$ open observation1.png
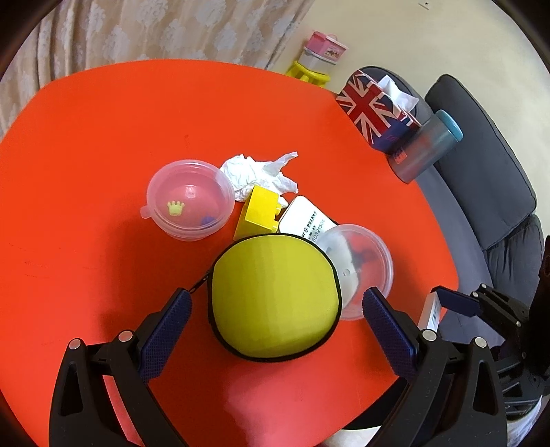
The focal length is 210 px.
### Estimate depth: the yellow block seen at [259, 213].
Around 0.135 m

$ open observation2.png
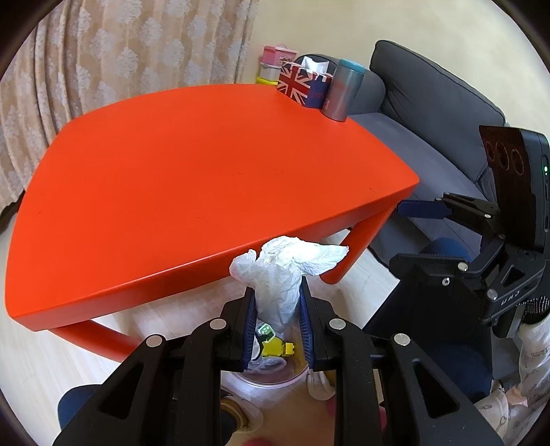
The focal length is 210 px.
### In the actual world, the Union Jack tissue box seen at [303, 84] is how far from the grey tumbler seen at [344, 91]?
Around 0.108 m

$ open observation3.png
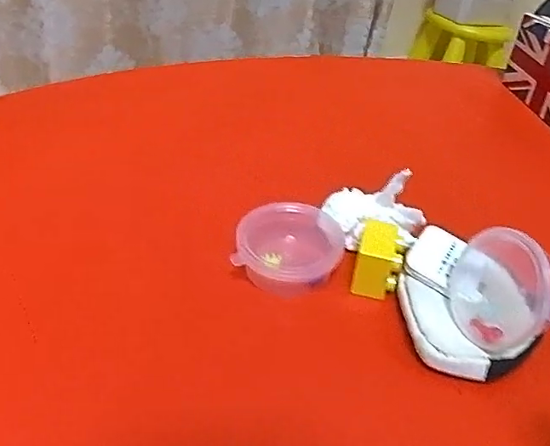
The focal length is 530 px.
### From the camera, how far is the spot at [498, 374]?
Around 0.235 m

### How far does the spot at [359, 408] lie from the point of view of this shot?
Around 0.229 m

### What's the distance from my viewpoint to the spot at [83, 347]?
Around 0.254 m

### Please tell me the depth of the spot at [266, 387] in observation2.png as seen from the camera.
Around 0.311 m

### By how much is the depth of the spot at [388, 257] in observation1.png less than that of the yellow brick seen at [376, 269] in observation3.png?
0.166 m

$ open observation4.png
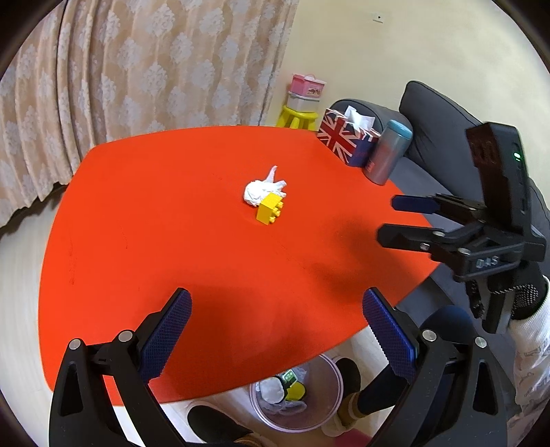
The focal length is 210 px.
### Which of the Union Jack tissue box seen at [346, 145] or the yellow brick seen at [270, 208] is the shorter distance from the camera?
The yellow brick

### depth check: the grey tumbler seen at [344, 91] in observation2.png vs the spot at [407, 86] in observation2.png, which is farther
The spot at [407, 86] in observation2.png

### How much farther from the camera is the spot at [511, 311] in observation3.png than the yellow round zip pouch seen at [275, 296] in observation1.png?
0.136 m

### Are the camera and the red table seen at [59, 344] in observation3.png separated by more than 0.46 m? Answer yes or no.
No

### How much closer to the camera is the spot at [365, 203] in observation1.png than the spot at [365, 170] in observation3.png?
0.142 m

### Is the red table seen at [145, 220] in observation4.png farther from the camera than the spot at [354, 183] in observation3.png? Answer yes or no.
No

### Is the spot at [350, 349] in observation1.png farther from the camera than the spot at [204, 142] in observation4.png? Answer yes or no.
No

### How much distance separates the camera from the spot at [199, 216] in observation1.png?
Around 0.139 m

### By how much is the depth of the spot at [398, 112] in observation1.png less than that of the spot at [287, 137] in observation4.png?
0.243 m

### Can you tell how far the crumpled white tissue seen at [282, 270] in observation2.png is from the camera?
Around 0.099 m

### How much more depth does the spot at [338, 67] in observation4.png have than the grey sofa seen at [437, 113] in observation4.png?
Around 0.513 m

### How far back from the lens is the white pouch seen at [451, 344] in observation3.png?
Around 0.242 m

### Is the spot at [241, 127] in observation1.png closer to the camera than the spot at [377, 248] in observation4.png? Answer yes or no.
Yes

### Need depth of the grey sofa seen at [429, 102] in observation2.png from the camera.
Around 0.661 m

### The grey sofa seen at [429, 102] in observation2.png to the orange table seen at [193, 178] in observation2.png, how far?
Around 1.080 m

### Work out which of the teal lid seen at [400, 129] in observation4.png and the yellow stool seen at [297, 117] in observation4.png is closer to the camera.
The teal lid

